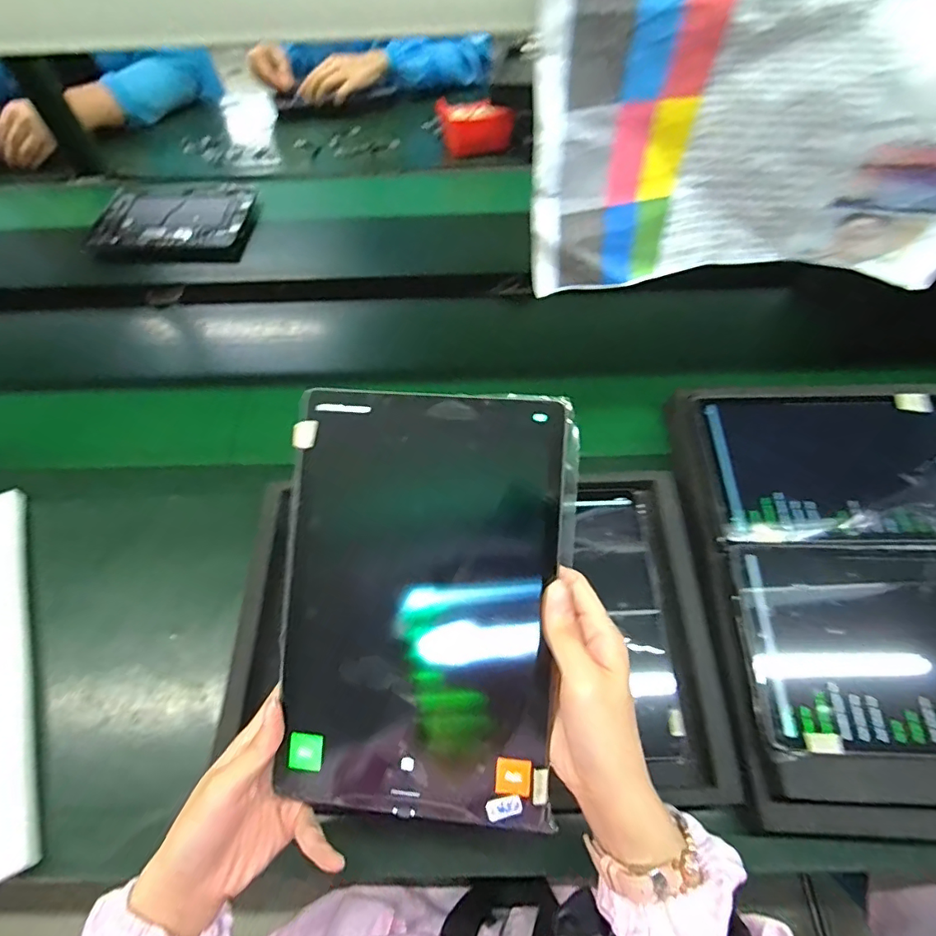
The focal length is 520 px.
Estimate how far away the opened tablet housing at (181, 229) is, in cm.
92.3
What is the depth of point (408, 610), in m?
0.31
